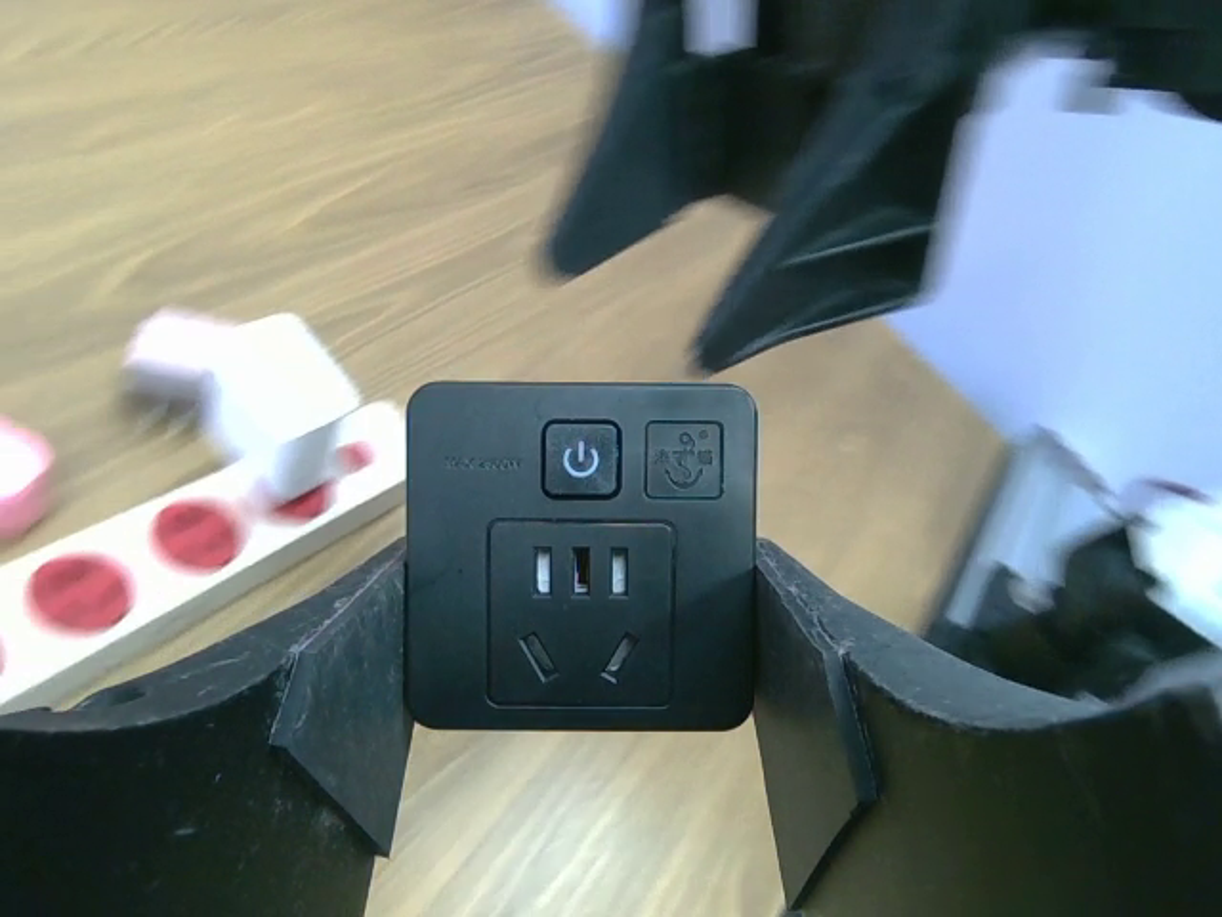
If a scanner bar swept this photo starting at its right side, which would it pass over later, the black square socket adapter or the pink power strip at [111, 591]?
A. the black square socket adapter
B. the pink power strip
B.
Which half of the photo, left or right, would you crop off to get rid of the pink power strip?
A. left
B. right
A.
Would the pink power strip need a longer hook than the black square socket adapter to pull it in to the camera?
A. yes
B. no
A.
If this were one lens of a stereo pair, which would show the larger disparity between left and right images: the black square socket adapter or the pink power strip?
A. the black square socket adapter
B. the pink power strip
A.
